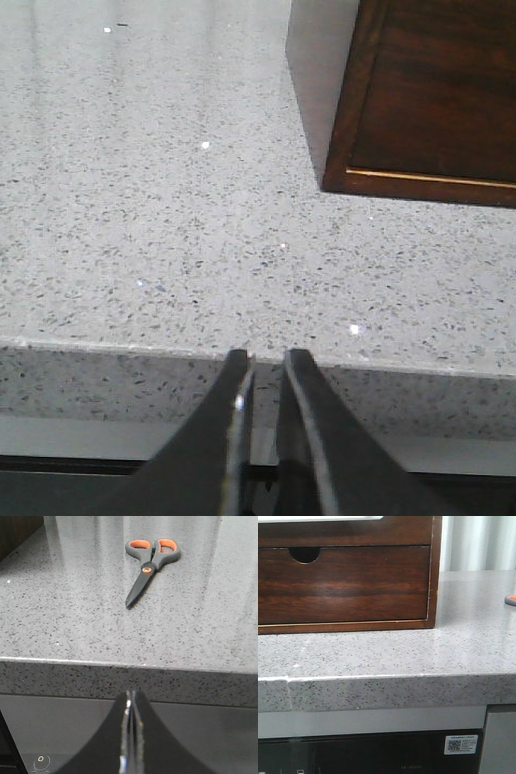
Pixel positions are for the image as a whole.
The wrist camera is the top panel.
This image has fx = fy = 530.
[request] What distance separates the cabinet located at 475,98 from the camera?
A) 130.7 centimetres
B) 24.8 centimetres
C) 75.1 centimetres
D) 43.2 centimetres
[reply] B) 24.8 centimetres
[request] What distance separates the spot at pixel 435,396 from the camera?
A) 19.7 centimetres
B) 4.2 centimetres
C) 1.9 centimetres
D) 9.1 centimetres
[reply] A) 19.7 centimetres
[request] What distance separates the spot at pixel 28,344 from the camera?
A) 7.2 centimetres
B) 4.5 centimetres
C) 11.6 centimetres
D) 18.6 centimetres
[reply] D) 18.6 centimetres
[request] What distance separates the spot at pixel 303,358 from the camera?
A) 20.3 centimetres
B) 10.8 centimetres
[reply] B) 10.8 centimetres
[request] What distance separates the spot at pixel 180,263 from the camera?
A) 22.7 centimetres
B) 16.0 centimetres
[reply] A) 22.7 centimetres
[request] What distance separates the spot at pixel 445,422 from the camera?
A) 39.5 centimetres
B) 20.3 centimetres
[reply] B) 20.3 centimetres
